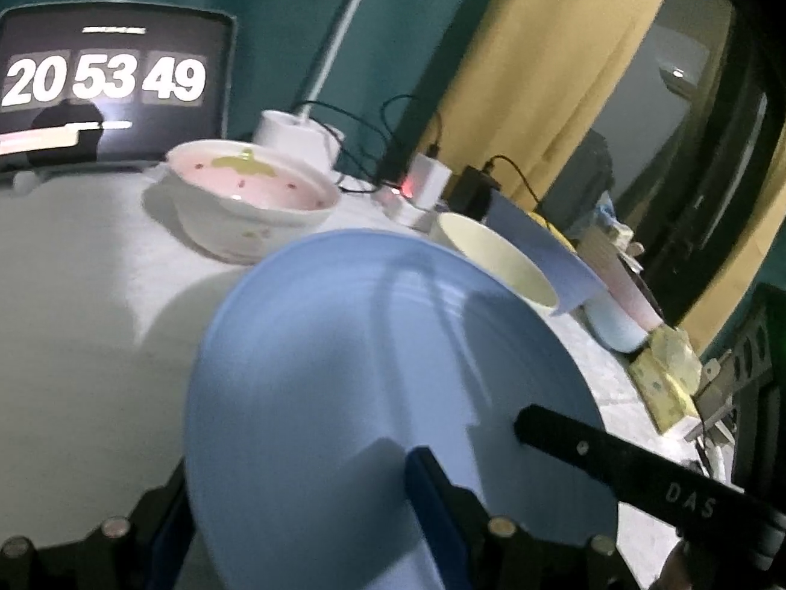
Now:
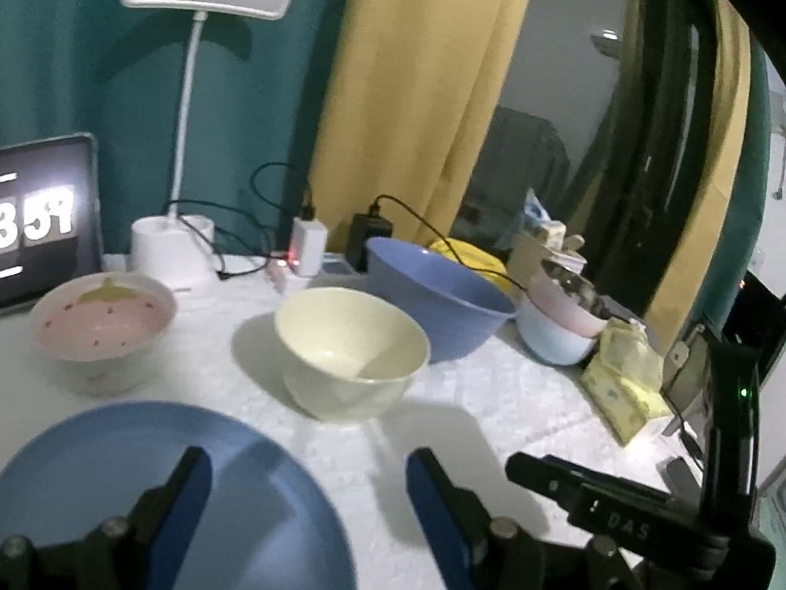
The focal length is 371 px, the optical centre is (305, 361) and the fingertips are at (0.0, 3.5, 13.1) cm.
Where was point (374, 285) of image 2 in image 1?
[502, 229]
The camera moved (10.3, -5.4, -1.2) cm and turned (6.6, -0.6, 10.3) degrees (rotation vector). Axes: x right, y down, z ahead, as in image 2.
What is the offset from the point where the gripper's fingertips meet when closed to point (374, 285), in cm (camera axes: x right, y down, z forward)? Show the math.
Match in image 1: (502, 229)
Lens distortion: too large to triangulate
Depth ≈ 32.5 cm
Right of the camera ≈ 6.3 cm
Down from the camera ≈ -6.8 cm
Offset = (right, down, depth) − fingertips = (6.3, -6.8, 32.5) − (0.0, 3.5, 13.1) = (6.3, -10.3, 19.4) cm
Would closing now pinch that exact spot? no
